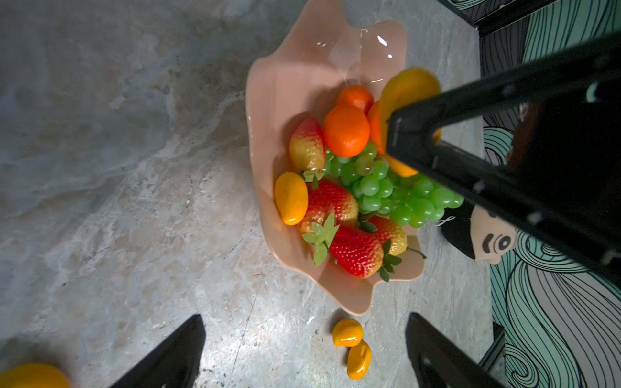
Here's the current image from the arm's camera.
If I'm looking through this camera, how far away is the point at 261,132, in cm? About 15 cm
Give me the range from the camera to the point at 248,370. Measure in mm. About 198 mm
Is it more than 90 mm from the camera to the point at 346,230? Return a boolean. True
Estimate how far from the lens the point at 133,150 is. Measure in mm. About 153 mm
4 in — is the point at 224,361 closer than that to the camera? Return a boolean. False
